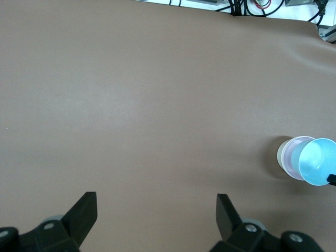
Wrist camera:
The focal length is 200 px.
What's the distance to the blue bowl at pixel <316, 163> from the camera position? About 53.6 centimeters.
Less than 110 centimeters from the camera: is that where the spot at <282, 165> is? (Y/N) Y.
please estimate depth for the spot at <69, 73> About 58.6 centimeters.
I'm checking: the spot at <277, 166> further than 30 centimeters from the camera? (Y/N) Y.
